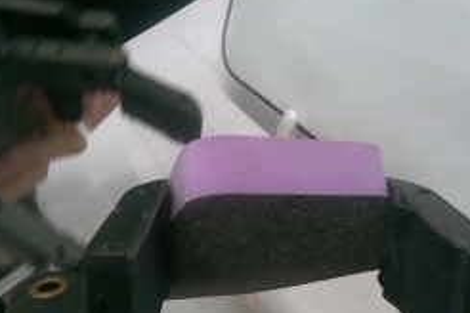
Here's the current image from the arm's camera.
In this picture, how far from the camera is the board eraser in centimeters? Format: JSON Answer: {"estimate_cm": 8.5}
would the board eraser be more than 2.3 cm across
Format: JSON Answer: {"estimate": true}
